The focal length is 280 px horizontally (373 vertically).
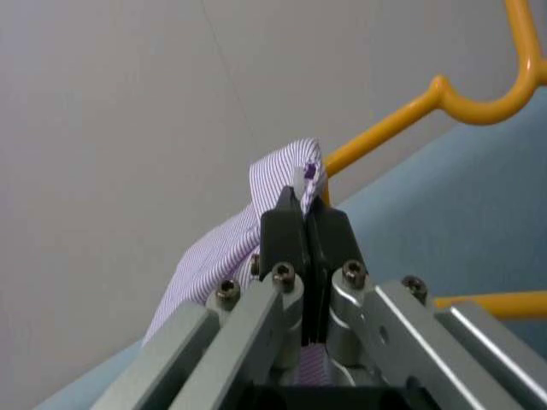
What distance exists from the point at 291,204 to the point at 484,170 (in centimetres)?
55.0

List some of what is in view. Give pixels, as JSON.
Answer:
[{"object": "hanger", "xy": [385, 132]}, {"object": "shirt", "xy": [222, 248]}]

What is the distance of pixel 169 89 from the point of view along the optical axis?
1.801ft

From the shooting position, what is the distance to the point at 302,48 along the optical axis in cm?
57.4

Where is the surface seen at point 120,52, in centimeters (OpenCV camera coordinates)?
(-29.2, -22.5, 53.5)

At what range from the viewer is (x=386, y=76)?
59.8 centimetres

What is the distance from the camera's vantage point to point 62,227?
0.558 m

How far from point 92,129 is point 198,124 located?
0.676ft

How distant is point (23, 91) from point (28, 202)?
15.9cm

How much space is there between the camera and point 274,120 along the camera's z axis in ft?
1.916

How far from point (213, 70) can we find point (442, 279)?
544 millimetres

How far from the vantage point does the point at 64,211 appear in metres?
0.553

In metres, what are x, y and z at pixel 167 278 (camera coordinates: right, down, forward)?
(-0.223, 0.115, 0.596)

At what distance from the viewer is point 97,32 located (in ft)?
1.735

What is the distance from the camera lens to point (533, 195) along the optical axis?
20.12 inches
